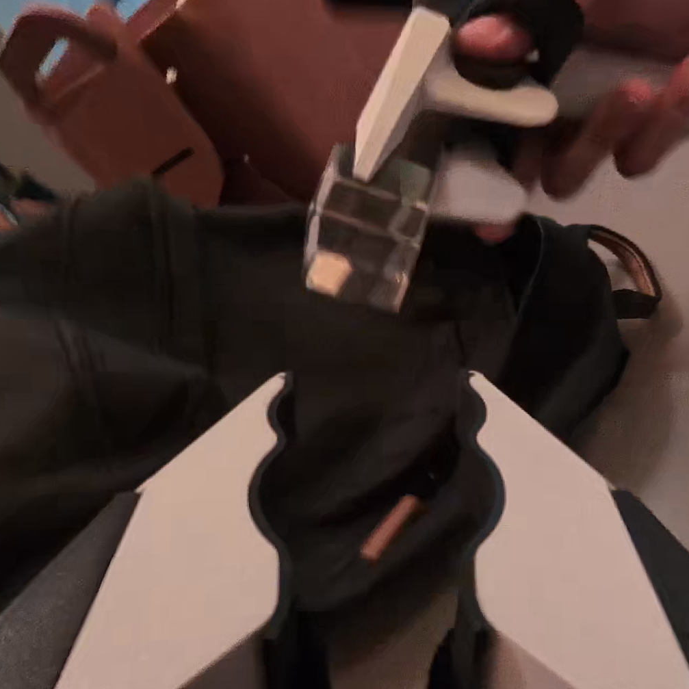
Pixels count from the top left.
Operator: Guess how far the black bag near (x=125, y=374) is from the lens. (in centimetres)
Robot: roughly 30.6 centimetres
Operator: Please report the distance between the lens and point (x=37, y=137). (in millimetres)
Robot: roughly 5273 millimetres
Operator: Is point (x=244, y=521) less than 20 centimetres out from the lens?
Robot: yes
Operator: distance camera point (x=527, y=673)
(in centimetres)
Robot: roughly 6.0 centimetres
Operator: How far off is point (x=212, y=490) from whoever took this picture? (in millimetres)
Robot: roughly 92 millimetres
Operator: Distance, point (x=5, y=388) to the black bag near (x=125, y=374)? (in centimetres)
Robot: roughly 5.6 centimetres
